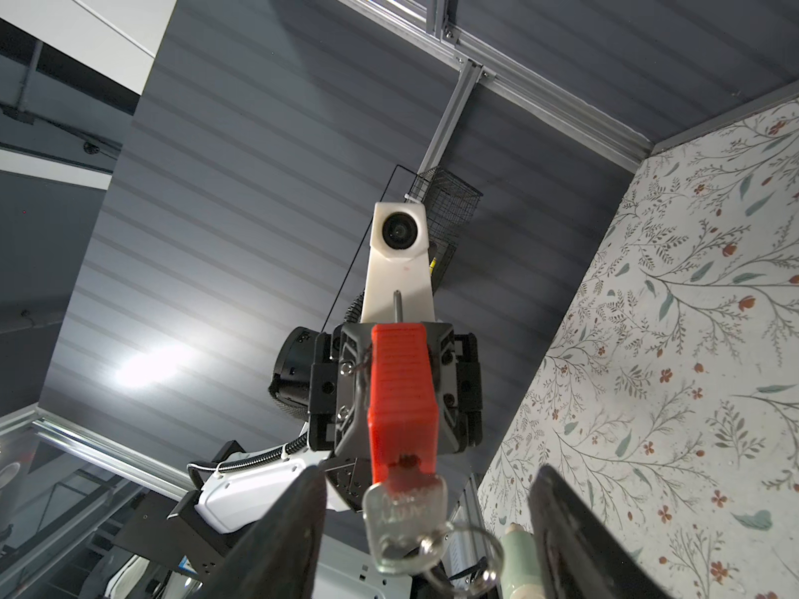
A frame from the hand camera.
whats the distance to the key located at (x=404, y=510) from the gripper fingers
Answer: I'd put it at 0.8 centimeters.
